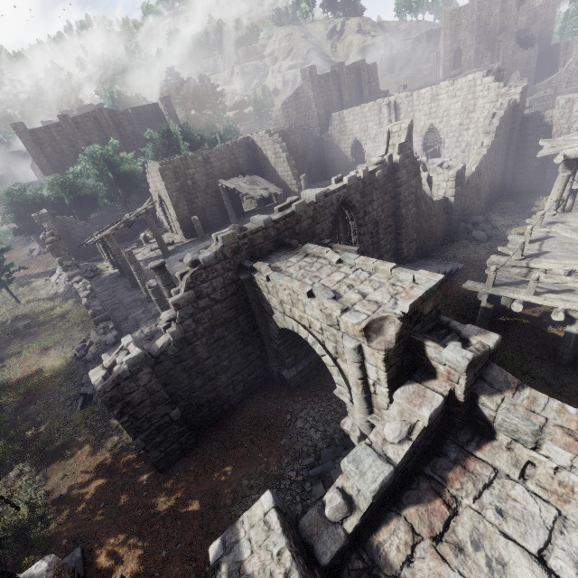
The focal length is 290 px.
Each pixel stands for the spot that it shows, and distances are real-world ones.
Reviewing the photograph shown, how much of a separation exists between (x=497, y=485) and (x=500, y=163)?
24.6 metres

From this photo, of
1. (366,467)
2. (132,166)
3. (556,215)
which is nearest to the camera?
(366,467)

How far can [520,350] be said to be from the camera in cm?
1009

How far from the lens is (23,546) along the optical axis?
26.2ft

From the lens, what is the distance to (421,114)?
25.6m

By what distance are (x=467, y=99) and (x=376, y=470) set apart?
28096 millimetres

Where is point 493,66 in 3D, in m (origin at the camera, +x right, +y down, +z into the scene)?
(19.65, -21.39, 27.77)

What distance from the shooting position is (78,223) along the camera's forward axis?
2994cm

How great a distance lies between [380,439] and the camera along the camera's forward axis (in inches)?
225

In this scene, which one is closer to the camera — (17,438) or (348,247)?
(348,247)

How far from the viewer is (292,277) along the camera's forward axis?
8141 millimetres

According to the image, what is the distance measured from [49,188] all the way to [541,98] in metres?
75.4

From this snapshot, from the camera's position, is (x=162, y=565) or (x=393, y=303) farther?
(x=162, y=565)

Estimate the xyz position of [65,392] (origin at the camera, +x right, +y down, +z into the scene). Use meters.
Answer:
(-10.35, 4.79, 13.38)

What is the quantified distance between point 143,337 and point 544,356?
16421mm

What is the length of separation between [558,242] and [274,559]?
1400 centimetres

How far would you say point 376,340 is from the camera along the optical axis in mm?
5816

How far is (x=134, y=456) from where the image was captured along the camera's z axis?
32.1 ft

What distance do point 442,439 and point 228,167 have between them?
2892 cm

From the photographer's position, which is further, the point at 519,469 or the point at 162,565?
the point at 162,565

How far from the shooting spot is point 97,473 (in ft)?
31.2

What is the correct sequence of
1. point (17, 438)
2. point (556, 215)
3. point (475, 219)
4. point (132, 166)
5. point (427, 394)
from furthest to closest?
point (132, 166) → point (475, 219) → point (556, 215) → point (17, 438) → point (427, 394)

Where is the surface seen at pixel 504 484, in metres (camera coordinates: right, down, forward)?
(3.91, 3.55, 5.25)
